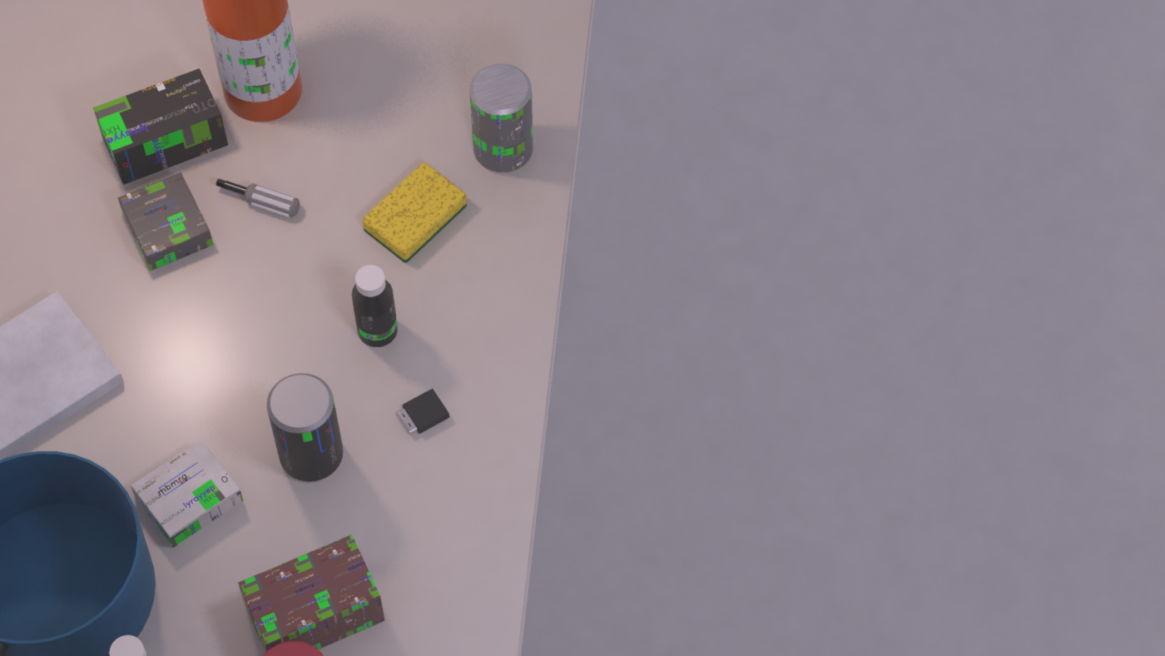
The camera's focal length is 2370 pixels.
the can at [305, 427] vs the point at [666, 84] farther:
The point at [666, 84].
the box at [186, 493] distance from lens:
2.39 metres.
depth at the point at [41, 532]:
2.40 metres.
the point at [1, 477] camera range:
2.33 metres.
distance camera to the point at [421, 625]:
2.36 metres.
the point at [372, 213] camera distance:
2.55 metres.
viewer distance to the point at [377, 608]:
2.32 metres.
